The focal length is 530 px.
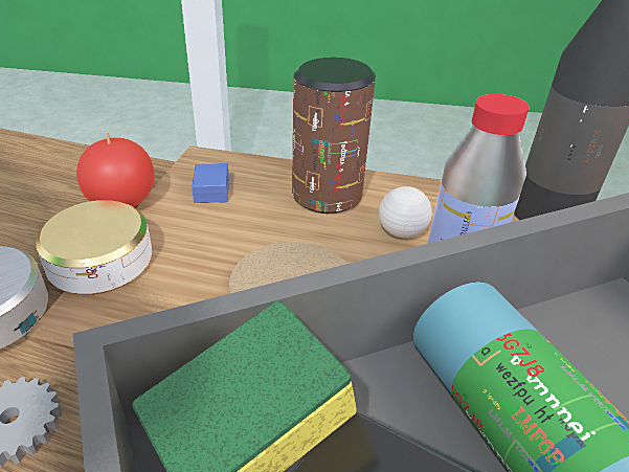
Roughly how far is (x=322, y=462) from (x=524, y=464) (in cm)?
9.8

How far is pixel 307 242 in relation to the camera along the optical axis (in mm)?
453

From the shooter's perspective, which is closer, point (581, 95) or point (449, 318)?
point (449, 318)

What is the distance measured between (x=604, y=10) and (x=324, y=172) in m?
0.22

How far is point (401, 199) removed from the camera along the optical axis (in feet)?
1.43

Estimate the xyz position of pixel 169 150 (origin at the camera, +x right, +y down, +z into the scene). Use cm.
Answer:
(-69.7, -41.2, 249.8)

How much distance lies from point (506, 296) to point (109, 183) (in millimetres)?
321

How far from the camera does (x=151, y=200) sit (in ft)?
1.62

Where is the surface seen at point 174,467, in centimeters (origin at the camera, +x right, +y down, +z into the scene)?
(-5.8, 9.5, 21.4)

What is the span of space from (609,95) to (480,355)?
0.23 m

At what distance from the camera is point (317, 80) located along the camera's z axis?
1.369ft

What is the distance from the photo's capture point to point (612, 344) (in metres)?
0.38

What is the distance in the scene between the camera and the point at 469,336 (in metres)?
0.30

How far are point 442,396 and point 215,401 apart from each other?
0.16m

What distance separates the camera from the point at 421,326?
327 mm

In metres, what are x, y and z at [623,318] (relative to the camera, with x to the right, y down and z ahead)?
(0.213, 0.058, 0.395)

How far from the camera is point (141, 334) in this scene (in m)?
0.27

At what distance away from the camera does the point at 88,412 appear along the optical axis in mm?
229

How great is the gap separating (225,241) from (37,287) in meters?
0.15
